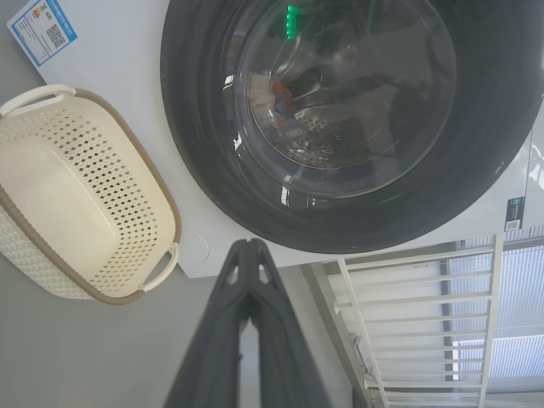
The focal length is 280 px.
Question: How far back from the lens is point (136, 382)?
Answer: 49.2 cm

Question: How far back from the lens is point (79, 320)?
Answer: 42.1 cm

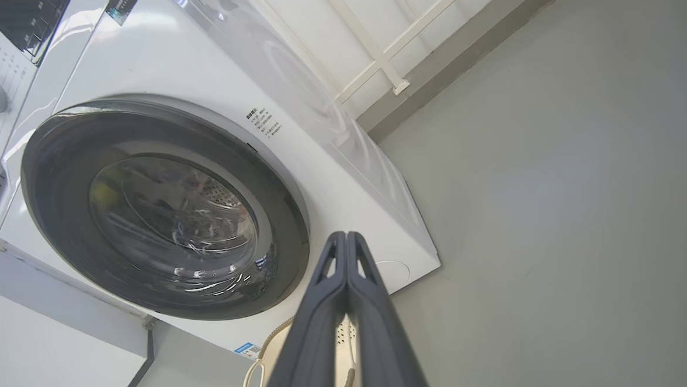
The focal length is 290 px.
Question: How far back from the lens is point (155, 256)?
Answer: 56.0 cm

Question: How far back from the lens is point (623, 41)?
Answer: 62.1 cm

